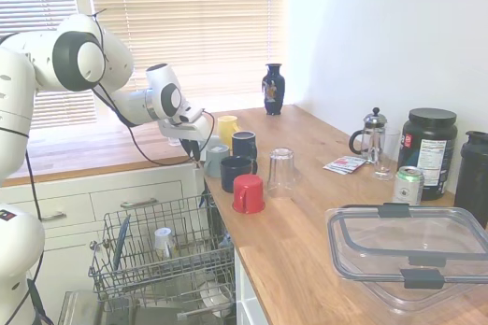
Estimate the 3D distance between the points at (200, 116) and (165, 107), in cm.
15.4
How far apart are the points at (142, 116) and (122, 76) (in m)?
0.217
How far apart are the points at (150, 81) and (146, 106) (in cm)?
7.9
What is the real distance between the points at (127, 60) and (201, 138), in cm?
39.3
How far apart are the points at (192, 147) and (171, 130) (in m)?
0.087
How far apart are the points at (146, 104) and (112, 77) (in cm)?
20.3
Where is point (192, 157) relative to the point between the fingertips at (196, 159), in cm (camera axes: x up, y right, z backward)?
0.6, -1.5, 1.1
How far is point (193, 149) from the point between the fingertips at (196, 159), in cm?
5.4
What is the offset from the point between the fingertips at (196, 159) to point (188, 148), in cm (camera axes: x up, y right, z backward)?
3.7, -2.7, 3.1
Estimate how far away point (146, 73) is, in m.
1.064
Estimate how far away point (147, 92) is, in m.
1.017
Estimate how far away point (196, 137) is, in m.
1.159
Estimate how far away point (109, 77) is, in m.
0.805
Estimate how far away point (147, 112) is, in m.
1.019
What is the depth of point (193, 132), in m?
1.151
